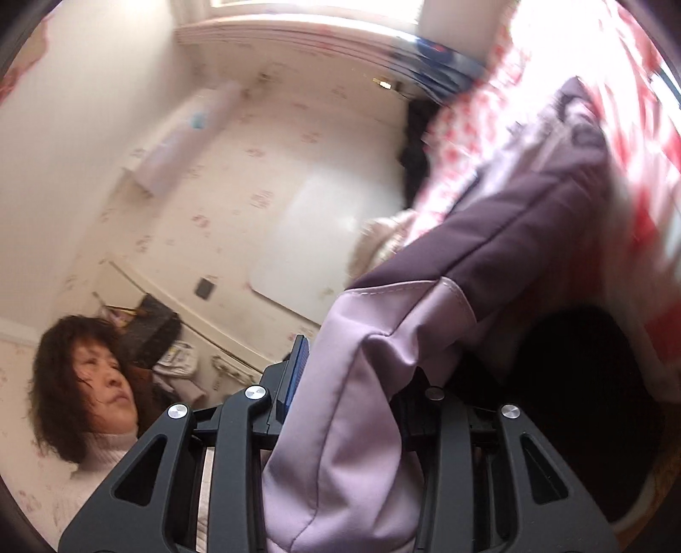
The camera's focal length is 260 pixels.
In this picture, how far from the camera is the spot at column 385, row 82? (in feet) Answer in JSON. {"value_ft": 4.0}
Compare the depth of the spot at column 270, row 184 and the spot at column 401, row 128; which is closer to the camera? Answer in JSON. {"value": "spot at column 270, row 184"}
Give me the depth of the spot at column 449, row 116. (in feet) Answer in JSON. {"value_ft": 3.2}
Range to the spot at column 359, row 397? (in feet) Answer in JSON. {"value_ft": 0.2}
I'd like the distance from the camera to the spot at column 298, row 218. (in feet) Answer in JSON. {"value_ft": 4.2}
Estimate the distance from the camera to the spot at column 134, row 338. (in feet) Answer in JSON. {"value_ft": 2.6}
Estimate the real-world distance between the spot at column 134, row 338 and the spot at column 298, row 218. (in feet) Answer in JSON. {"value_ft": 3.1}
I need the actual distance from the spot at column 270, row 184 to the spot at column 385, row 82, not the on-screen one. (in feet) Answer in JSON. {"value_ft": 3.1}
